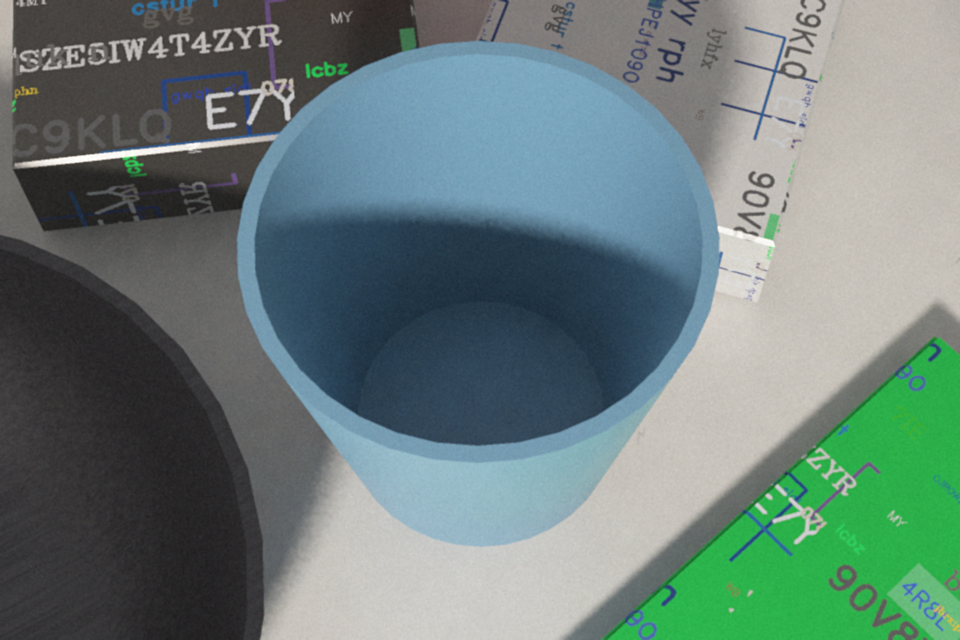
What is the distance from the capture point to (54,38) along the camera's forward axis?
366 mm

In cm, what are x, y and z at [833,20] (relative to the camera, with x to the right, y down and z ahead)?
(8.0, -6.8, 36.9)

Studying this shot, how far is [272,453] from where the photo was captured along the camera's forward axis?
35.1 centimetres

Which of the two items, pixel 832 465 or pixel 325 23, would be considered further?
pixel 325 23

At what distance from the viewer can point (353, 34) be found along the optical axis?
1.200 feet

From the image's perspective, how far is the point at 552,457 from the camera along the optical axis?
270 mm

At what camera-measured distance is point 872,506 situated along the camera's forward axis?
33.5 cm

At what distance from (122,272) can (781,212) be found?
149 mm

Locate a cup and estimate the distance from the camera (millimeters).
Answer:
[478, 278], 356 millimeters

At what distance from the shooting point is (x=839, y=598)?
0.33m

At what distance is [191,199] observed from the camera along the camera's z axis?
37.1cm

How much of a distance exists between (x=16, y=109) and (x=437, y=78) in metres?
0.11

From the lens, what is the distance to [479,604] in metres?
0.34

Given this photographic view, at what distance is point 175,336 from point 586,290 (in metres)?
0.09

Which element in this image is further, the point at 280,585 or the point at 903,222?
the point at 903,222

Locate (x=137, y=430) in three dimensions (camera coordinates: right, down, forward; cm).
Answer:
(-6.9, 2.2, 32.8)

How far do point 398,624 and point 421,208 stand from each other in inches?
3.37

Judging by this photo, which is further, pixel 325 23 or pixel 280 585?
pixel 325 23
